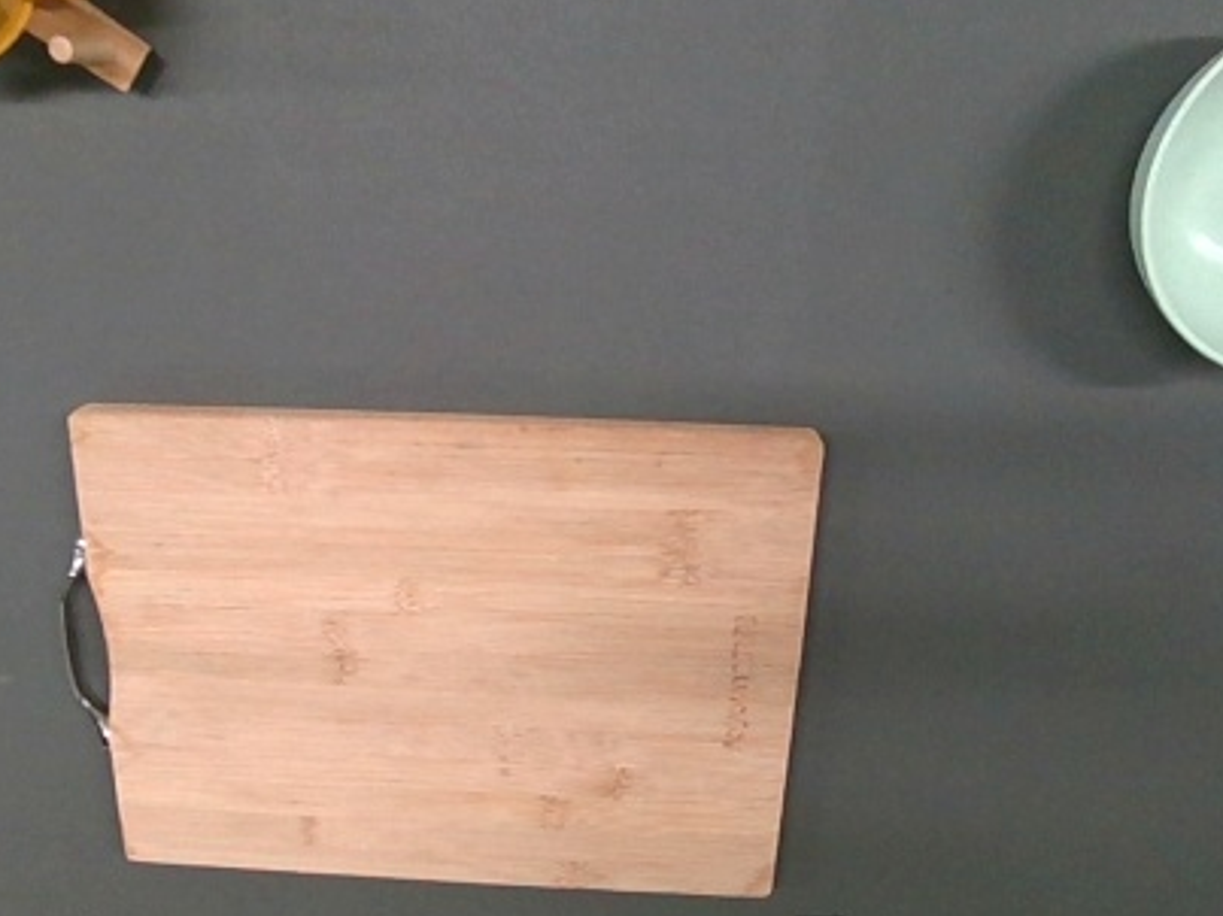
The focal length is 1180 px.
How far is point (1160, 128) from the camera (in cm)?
42.1
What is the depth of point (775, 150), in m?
0.473
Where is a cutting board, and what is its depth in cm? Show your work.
Pixel: (417, 644)
Edge pixels: (105, 636), (799, 663)
Span in the image = √((799 - 105)² + (663 - 636)²) = 695 px
Physical span ≈ 32.7 cm
Distance = focal length · physical span / span in the image = 1180 · 32.7 / 695 = 55.5 cm
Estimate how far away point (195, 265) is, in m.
0.505
